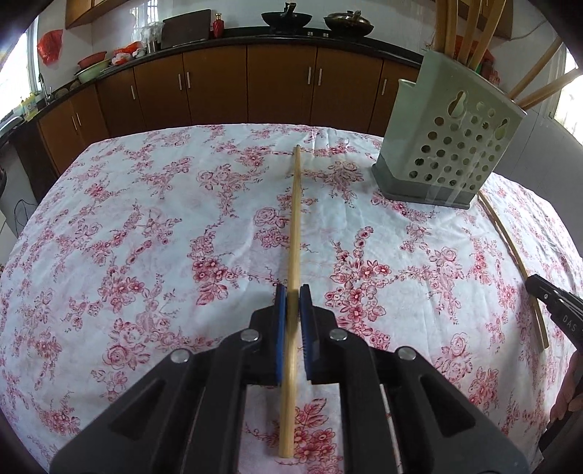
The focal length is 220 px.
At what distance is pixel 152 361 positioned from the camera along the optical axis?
9.4 centimetres

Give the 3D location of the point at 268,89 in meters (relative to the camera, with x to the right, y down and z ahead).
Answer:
(-0.121, -0.835, 1.061)

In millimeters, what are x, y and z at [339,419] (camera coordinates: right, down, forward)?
(25, 93, 85)

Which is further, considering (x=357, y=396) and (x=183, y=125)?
(x=183, y=125)

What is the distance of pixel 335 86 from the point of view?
40.68 inches

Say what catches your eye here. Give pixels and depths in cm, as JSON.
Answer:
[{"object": "perforated utensil holder", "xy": [448, 145], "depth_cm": 14.5}, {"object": "chopstick", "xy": [294, 233], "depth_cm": 15.4}, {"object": "rose-print cloth", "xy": [146, 225], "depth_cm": 15.5}]

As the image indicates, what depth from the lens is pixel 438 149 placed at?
14.9 cm

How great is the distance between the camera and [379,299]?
13.1cm

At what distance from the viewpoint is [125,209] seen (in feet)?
0.54

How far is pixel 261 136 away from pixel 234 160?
0.208 ft

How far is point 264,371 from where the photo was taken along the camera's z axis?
62mm

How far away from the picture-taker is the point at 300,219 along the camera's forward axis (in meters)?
0.17

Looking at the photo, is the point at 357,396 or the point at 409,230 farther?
the point at 409,230

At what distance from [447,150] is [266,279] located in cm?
18.3

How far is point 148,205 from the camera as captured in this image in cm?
16.9

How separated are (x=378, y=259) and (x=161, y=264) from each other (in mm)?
151

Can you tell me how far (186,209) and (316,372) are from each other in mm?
156

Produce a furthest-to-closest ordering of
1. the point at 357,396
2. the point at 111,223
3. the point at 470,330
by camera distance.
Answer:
the point at 111,223, the point at 470,330, the point at 357,396
